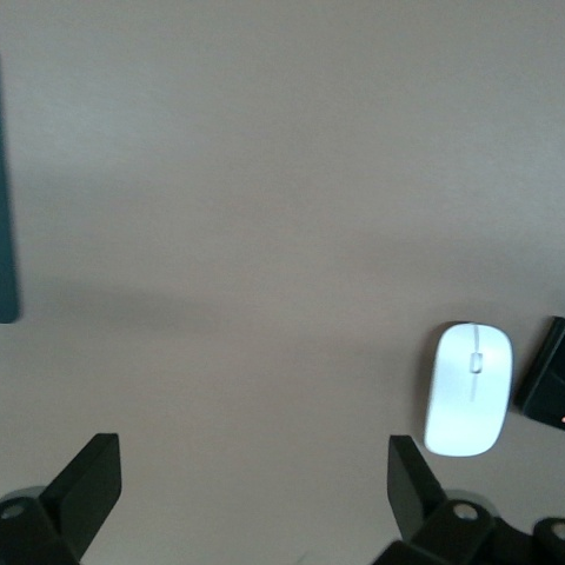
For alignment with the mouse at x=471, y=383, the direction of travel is right.
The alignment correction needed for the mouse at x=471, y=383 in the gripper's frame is 151 mm to the right and 25 mm down.
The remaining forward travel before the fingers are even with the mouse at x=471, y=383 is 175 mm.
